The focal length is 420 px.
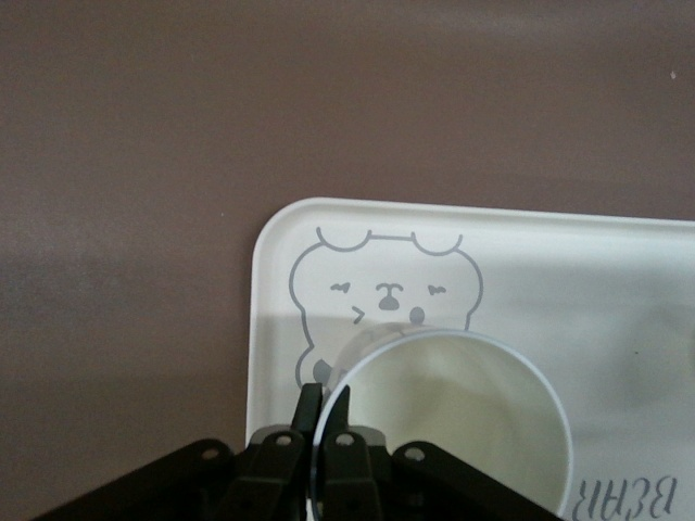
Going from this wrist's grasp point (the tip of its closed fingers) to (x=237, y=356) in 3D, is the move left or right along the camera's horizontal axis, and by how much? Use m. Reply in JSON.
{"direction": "left", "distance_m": 0.047}

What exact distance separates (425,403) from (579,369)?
0.10 m

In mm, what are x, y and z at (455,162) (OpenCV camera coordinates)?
(57, -56, 230)

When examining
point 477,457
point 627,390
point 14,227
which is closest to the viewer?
point 477,457

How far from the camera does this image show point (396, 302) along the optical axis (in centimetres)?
22.2

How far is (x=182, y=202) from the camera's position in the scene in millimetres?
211

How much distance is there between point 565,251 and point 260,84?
7.44 inches

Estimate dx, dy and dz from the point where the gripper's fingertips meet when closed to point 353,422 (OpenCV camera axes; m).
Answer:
(0.012, 0.015, 0.041)

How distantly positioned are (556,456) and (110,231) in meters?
0.21

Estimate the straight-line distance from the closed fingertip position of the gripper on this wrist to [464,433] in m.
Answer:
0.07

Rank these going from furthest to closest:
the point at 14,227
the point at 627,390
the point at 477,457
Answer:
the point at 627,390 → the point at 14,227 → the point at 477,457

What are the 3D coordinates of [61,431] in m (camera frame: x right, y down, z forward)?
(-0.139, 0.080, 0.200)

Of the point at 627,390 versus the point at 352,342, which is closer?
the point at 352,342

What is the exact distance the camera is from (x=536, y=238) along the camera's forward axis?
0.763 ft

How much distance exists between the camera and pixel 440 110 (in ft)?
0.75

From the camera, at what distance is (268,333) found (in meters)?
0.21

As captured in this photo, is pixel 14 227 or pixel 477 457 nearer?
pixel 477 457

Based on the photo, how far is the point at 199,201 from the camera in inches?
8.34

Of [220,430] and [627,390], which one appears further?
[627,390]

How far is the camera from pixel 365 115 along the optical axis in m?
0.22

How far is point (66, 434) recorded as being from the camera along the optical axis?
201 mm

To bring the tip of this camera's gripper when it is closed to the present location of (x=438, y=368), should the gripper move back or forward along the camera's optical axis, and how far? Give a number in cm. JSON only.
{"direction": "forward", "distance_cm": 3.3}

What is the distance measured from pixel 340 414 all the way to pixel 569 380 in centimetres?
15.9

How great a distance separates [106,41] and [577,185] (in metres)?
0.26

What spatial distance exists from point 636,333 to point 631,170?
0.10m

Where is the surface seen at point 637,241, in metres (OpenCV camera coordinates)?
(0.166, -0.014, 0.241)

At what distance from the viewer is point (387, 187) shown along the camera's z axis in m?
0.23
